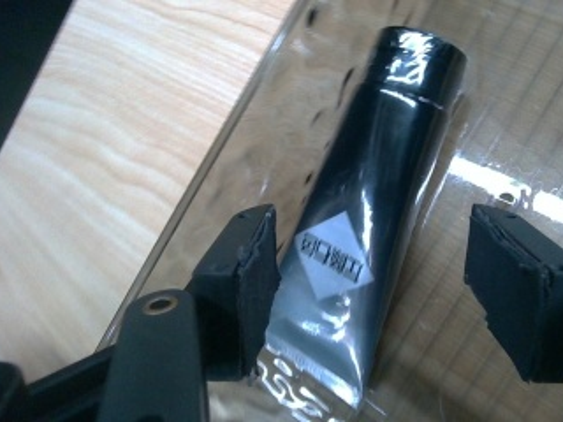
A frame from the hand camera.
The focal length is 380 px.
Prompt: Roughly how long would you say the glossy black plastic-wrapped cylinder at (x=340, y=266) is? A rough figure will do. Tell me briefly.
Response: I'd put the glossy black plastic-wrapped cylinder at (x=340, y=266) at 143 mm.

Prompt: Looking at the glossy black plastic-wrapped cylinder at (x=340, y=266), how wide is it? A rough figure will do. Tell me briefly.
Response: Close to 41 mm.

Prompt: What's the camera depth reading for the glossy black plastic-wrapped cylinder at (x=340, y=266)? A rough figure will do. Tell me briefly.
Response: About 151 mm.

